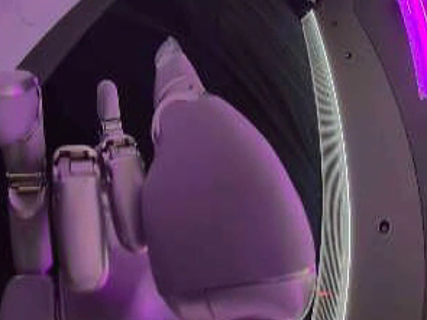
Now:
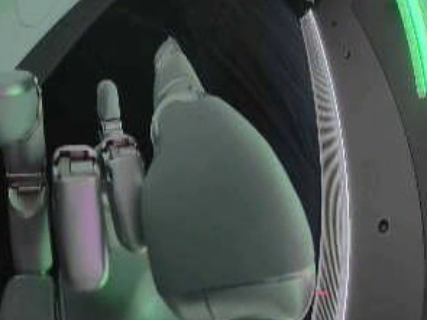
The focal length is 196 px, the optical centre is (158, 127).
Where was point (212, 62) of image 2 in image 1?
[213, 63]
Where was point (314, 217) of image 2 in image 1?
[315, 218]
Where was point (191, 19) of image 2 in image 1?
[193, 19]
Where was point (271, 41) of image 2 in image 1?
[272, 41]
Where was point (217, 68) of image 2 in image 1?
[219, 69]
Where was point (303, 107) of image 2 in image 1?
[304, 108]
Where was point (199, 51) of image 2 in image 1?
[200, 51]
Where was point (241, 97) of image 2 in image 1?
[242, 98]
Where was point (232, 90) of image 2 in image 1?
[233, 90]
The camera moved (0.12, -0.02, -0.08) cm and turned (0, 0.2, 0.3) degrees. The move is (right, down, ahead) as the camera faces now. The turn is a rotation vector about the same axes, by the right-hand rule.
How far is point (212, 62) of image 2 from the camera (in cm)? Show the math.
Same point in image 1: (213, 63)
Lens distortion: too large to triangulate
Depth ≈ 102.2 cm
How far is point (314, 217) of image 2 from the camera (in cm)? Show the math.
Same point in image 1: (315, 218)
Lens distortion: too large to triangulate
Depth ≈ 113.4 cm
